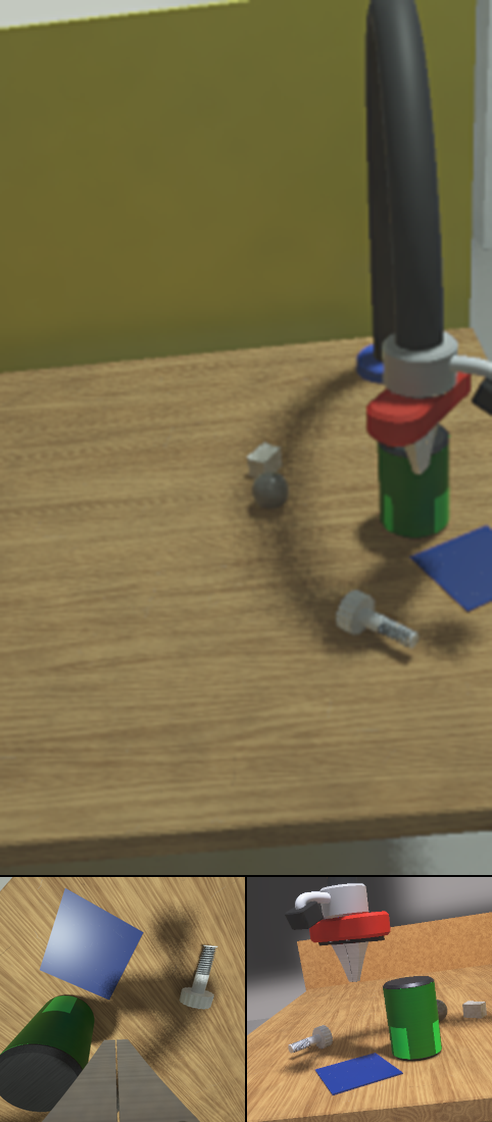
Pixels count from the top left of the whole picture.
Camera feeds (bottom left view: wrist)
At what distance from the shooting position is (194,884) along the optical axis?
0.580 ft

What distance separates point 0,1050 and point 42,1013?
5.54 inches

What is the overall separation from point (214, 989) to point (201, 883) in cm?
13.1

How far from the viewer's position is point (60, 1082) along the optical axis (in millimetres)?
125

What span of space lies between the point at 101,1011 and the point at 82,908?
0.428ft

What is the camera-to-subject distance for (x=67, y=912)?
0.569ft

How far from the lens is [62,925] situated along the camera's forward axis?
0.178m

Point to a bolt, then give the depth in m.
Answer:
(200, 982), 0.194 m

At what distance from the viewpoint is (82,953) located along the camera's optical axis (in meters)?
0.191

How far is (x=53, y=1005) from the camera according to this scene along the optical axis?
178 mm

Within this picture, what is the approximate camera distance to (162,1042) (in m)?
0.256

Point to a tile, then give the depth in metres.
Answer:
(88, 946), 0.189 metres

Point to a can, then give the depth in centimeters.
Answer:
(46, 1055), 11.4 centimeters

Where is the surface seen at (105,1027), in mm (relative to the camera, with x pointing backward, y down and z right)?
(-236, 42, -27)

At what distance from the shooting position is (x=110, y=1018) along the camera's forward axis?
0.759 ft

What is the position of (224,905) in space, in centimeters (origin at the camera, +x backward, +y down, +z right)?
(-18.8, -11.0, 11.8)

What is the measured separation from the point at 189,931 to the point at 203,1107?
34.8 centimetres
